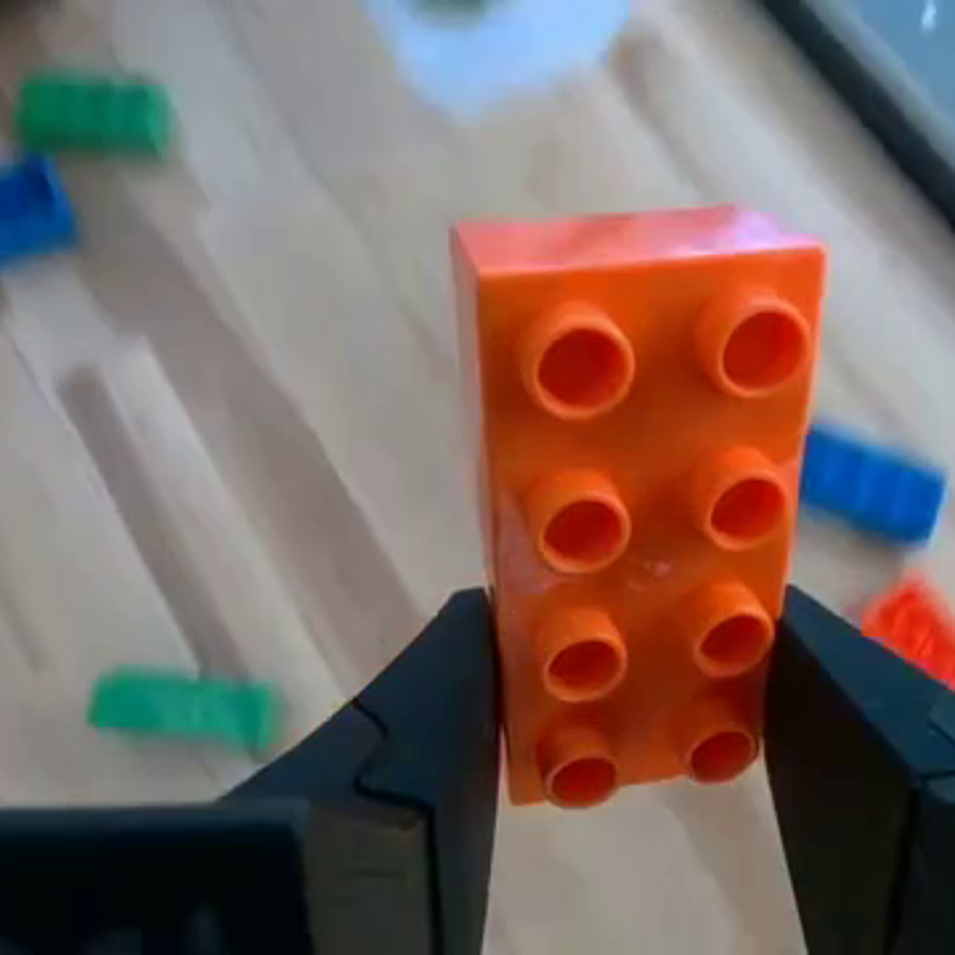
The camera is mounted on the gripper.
[request] depth from camera for the red-orange brick
No need to be exact.
[reply] 3 in
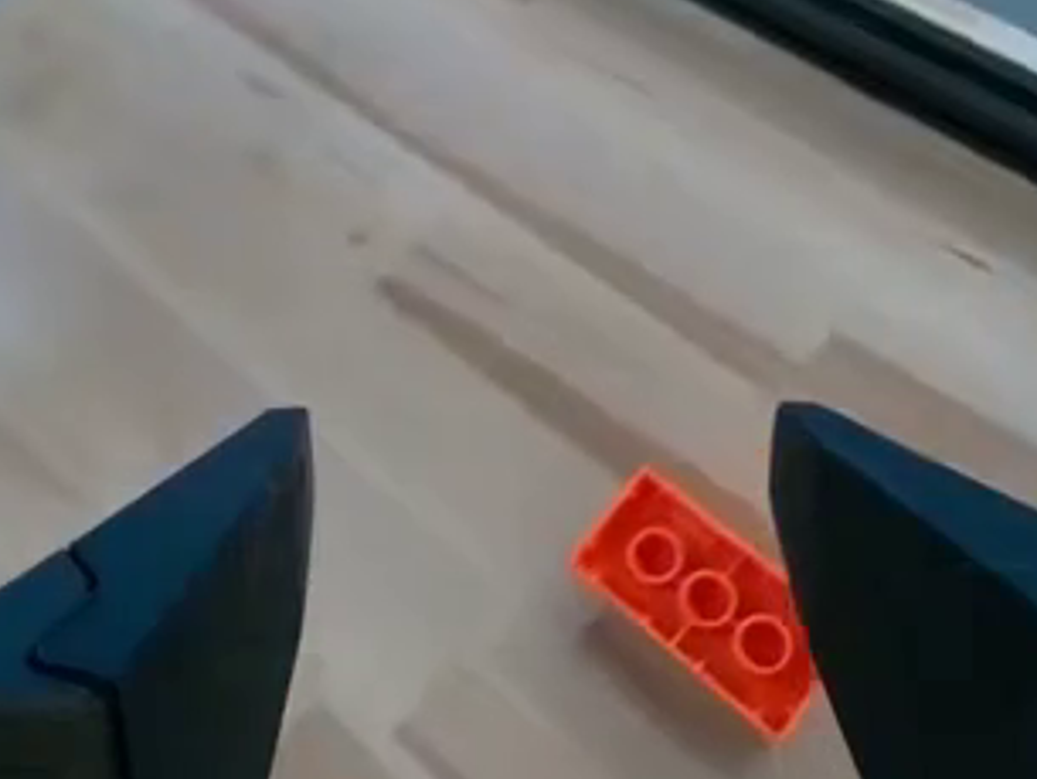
[request] depth from camera for the red block
No need to be exact.
[reply] 11 in
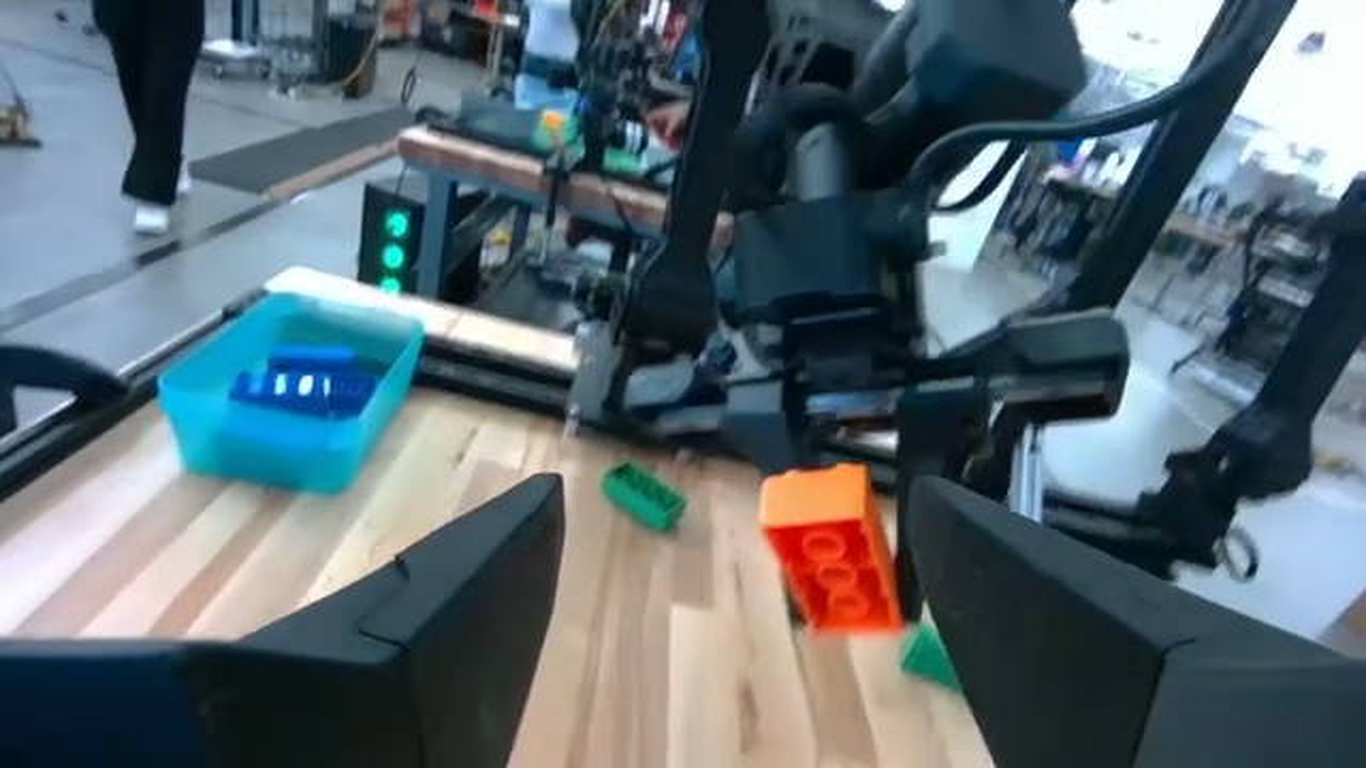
[request] depth from camera for the held block
No need to be exact.
[reply] 8 in
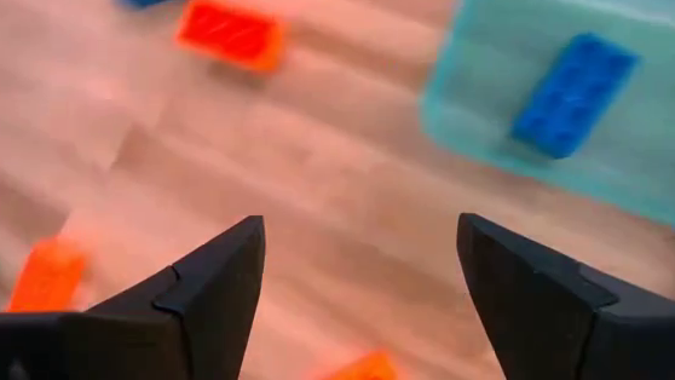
[request] depth from camera for the green tray
No need to be exact.
[reply] 9 in
